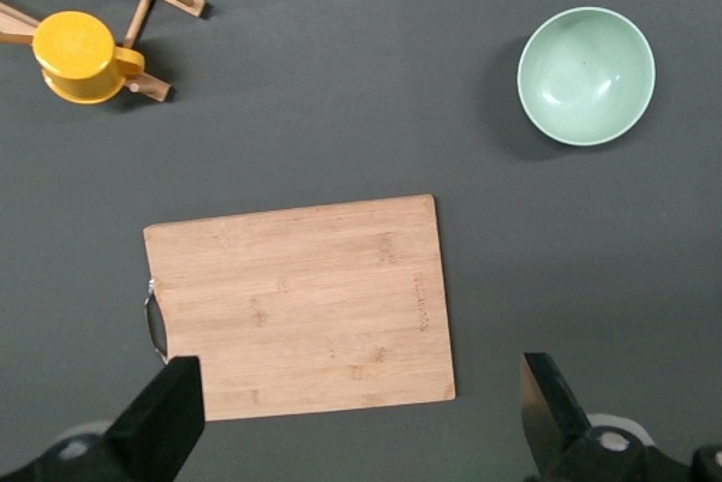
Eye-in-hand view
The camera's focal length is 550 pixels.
Looking at the wooden cutting board at pixel (311, 310) and the pale green bowl at pixel (587, 62), which would measure shorter in length if you took a ruler to it?
pale green bowl

With the pale green bowl at pixel (587, 62) as the fixed target, is the wooden cutting board at pixel (311, 310) moved down or up in the image?
up

Compared to the wooden cutting board at pixel (311, 310), does the pale green bowl at pixel (587, 62) lie to the left or the right in this wrist-camera image?
right

